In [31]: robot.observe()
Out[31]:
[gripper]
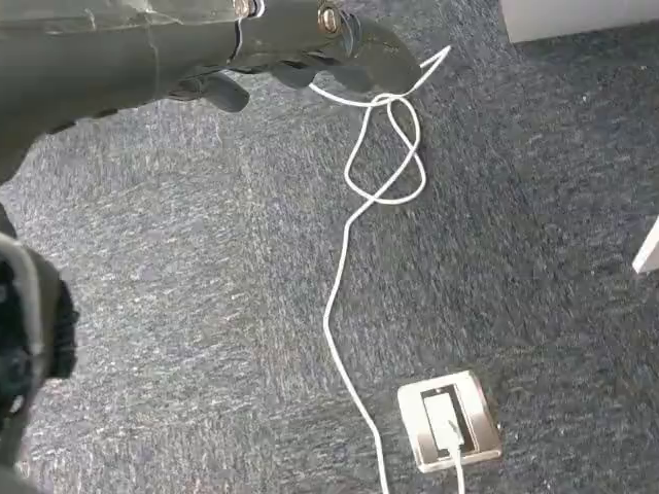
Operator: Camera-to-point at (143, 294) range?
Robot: 741 millimeters
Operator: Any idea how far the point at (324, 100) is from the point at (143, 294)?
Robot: 474 millimeters
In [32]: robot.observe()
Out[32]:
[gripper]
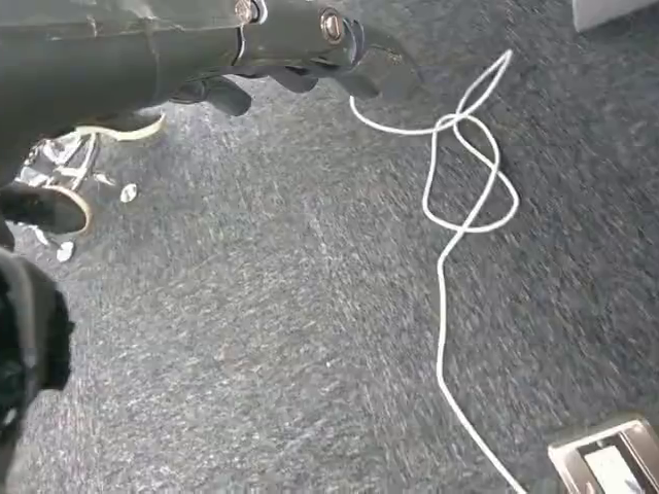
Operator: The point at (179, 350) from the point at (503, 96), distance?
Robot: 682 millimeters
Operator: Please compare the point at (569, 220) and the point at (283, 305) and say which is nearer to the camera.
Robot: The point at (569, 220)
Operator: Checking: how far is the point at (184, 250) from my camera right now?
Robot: 836 millimeters
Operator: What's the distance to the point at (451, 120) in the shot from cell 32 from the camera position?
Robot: 728 millimeters
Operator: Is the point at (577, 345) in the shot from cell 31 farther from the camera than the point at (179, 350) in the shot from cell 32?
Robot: No
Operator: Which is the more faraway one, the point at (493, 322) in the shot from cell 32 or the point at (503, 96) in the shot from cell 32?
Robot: The point at (503, 96) in the shot from cell 32
